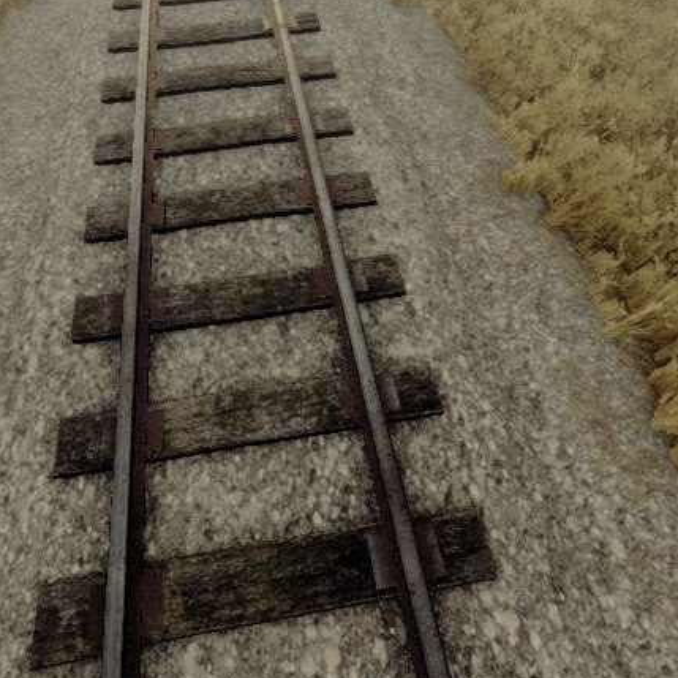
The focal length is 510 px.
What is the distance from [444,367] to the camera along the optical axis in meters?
3.60

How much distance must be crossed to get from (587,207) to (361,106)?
2434 millimetres

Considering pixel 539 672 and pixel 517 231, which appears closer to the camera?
pixel 539 672

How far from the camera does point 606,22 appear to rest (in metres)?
6.44

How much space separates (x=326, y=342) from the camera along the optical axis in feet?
12.1

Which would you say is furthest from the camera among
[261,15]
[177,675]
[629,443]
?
[261,15]

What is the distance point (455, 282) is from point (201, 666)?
3.08m

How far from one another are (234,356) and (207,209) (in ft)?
4.82

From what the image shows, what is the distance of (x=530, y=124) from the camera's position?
5707mm

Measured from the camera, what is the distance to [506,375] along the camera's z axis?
3736 mm

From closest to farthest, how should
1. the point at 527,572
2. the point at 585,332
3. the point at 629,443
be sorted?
the point at 527,572 → the point at 629,443 → the point at 585,332

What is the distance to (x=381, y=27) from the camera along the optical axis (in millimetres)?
6250

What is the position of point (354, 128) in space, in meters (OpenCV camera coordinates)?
(0.16, -2.10, 4.96)

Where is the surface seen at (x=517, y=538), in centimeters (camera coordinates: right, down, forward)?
(104, 115, 303)

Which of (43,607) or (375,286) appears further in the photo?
(375,286)

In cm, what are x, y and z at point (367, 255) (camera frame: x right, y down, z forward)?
(23, -69, 412)

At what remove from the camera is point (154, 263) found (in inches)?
160

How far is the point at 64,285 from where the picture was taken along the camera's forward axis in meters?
3.94

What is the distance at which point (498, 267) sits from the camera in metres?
4.25

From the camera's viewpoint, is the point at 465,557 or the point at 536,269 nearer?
the point at 465,557

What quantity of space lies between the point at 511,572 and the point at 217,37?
6.10 metres

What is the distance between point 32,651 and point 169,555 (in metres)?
0.78

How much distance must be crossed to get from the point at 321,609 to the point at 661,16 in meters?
8.41
